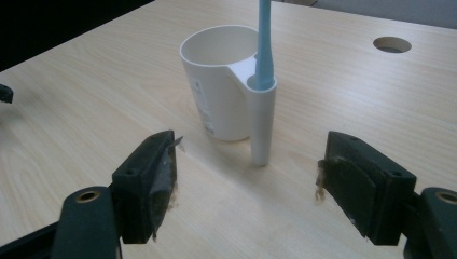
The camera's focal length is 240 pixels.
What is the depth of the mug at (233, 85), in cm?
23.7
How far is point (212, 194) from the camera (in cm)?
21.7
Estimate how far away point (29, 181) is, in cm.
24.8
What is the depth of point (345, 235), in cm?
18.2
